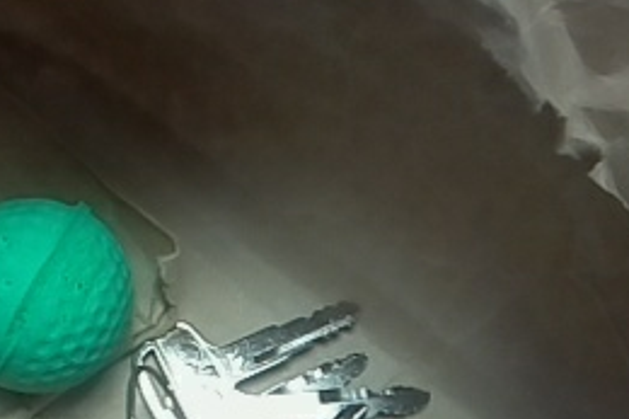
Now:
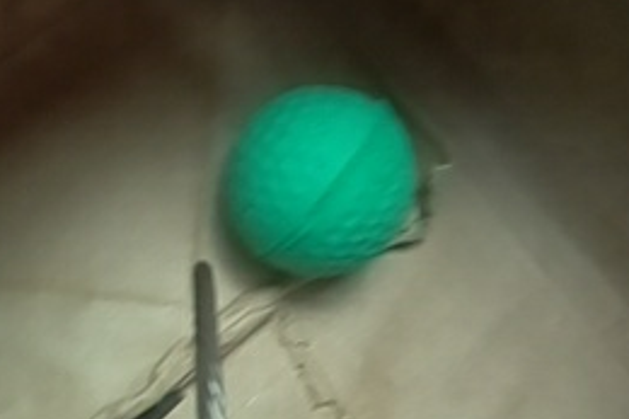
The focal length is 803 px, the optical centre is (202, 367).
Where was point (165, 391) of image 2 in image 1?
out of view
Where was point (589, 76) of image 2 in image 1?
[300, 143]
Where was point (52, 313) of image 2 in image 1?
out of view
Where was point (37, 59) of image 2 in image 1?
out of view
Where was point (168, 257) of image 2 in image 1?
out of view
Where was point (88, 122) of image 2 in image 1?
out of view
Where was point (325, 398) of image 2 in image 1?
out of view
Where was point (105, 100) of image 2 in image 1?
out of view
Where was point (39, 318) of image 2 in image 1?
out of view
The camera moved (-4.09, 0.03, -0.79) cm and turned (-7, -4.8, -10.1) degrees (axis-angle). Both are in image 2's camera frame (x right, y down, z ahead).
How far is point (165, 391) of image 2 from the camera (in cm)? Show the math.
Same point in image 1: out of view, so can't triangulate
Depth by eye: about 18.2 cm
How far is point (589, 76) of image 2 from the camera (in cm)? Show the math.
Same point in image 1: (300, 143)
Lens distortion: too large to triangulate
Depth by eye: about 17.8 cm
